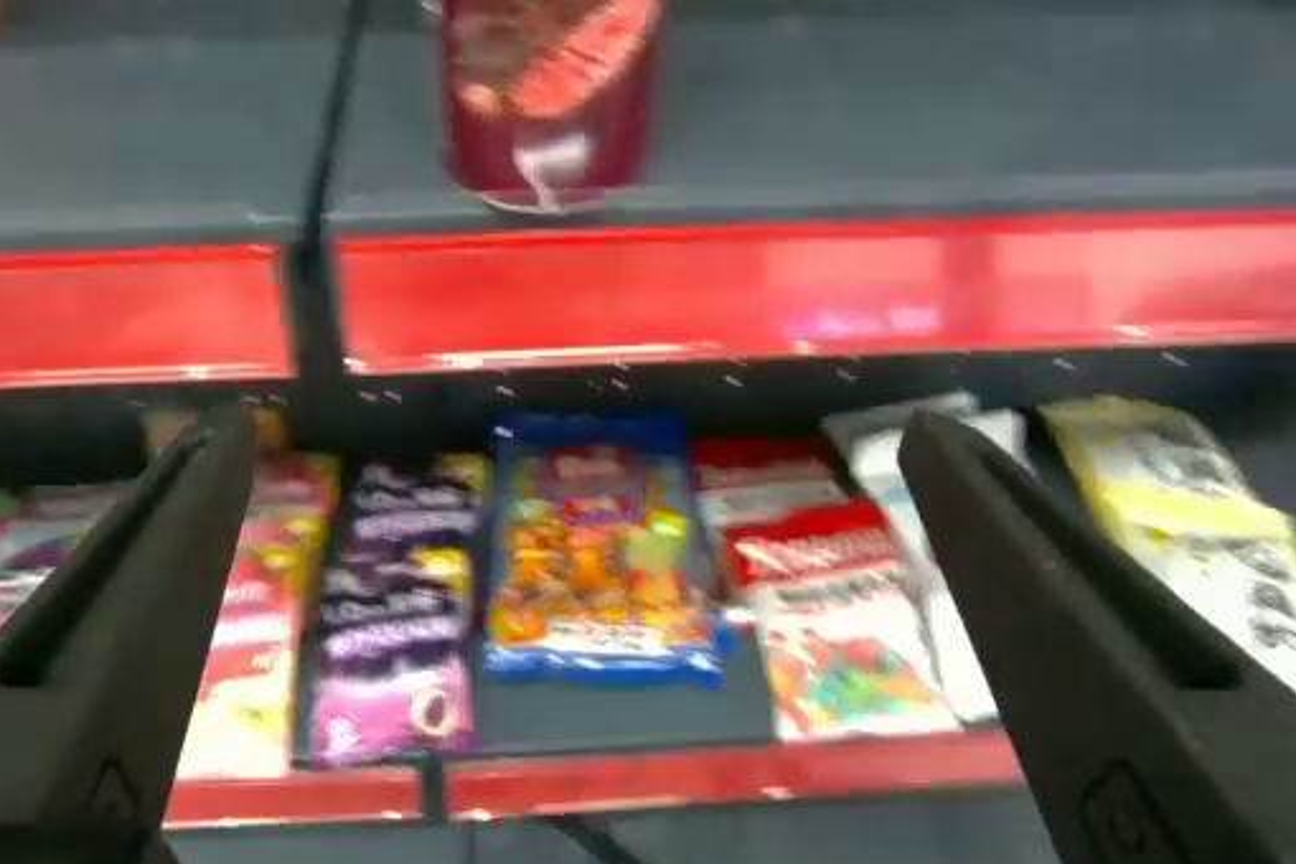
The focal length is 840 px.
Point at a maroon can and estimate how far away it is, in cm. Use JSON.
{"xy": [542, 59], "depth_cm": 21.7}
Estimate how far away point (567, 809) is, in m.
0.582
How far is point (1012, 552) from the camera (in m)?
0.101
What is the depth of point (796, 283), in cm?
25.1
